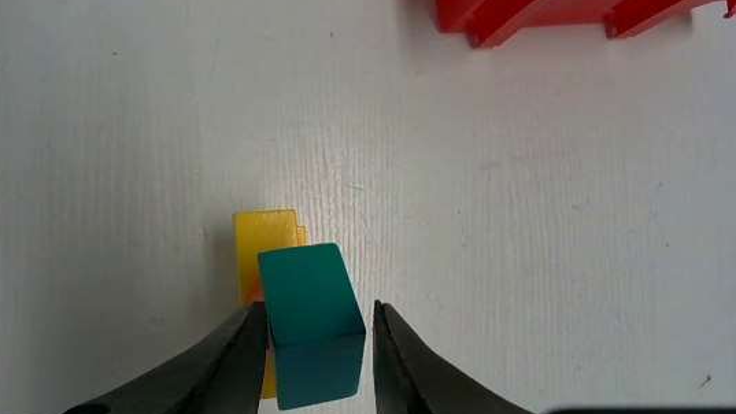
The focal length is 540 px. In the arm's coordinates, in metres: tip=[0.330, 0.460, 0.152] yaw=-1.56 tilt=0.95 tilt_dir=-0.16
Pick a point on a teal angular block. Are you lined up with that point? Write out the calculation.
Teal angular block: at (315, 318)
Where the gripper would land, going straight down: (318, 314)
Error right in the picture ≈ -0.003 m
Error up in the picture ≈ 0.000 m
Picture right, in the arm's axes = (cos(yaw), sin(yaw)) = (cos(-1.56), sin(-1.56)) = (0.011, -1.000)
Picture up, in the arm's axes = (-sin(yaw), cos(yaw)) = (1.000, 0.011)
Move = error right × picture right + error up × picture up = -0.003 × (0.011, -1.000) + 0.000 × (1.000, 0.011) = (0.000, 0.003) m
New position = tip + move = (0.330, 0.460) + (0.000, 0.003) = (0.330, 0.463) m
Length of the move = √(0.000² + 0.003²) = 0.003 m
Lined up (within 0.02 m)? 0.003 < 0.02, so yes
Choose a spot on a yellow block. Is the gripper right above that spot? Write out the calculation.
Yellow block: at (263, 229)
Where the gripper would land, going straight down: (318, 314)
Error right in the picture ≈ -0.010 m
Error up in the picture ≈ 0.029 m
Picture right, in the arm's axes = (cos(yaw), sin(yaw)) = (cos(-1.56), sin(-1.56)) = (0.011, -1.000)
Picture up, in the arm's axes = (-sin(yaw), cos(yaw)) = (1.000, 0.011)
Move = error right × picture right + error up × picture up = -0.010 × (0.011, -1.000) + 0.029 × (1.000, 0.011) = (0.029, 0.010) m
New position = tip + move = (0.330, 0.460) + (0.029, 0.010) = (0.359, 0.470) m
Length of the move = √(0.029² + 0.010²) = 0.031 m
Lined up (within 0.02 m)? 0.031 ≥ 0.02, so no
